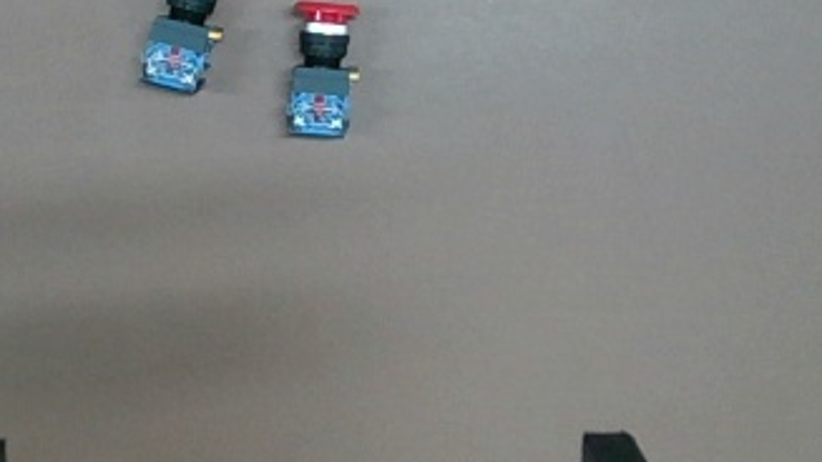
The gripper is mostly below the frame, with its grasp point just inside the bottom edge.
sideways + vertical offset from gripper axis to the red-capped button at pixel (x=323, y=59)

left 7 mm, up 36 mm

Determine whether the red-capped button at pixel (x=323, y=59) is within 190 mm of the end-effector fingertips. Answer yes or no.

no

